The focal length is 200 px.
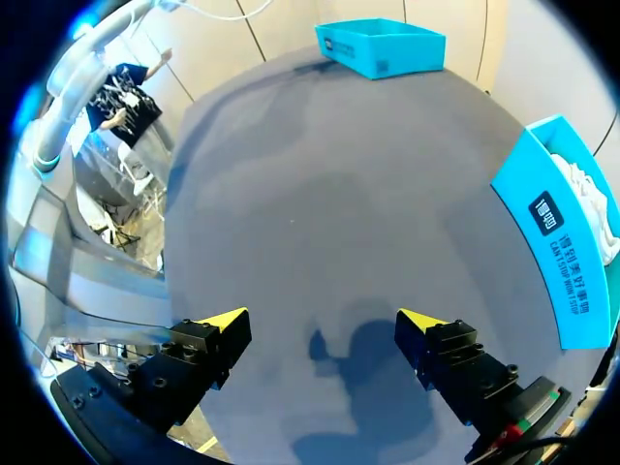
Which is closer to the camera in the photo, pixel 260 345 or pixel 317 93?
pixel 260 345

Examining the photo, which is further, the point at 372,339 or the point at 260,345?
the point at 260,345

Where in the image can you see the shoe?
(593,208)

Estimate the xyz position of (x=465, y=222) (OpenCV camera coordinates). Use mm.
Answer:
(214, -24, 253)

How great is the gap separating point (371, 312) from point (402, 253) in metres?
0.09

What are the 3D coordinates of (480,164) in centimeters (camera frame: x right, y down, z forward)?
(29.2, -13.8, 27.9)

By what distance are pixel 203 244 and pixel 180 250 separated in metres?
0.07

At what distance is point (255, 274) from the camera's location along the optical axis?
292mm

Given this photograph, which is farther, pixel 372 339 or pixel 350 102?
pixel 350 102

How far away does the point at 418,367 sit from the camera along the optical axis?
78 mm

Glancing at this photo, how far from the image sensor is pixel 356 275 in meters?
0.26

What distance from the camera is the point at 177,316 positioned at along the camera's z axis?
11.54 inches

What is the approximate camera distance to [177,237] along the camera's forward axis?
1.174ft

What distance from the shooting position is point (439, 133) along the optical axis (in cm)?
32.0

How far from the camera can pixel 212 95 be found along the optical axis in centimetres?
63.2

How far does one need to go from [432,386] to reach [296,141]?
418 millimetres

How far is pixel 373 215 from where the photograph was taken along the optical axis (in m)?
0.29

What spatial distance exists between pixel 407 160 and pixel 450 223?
0.428 ft
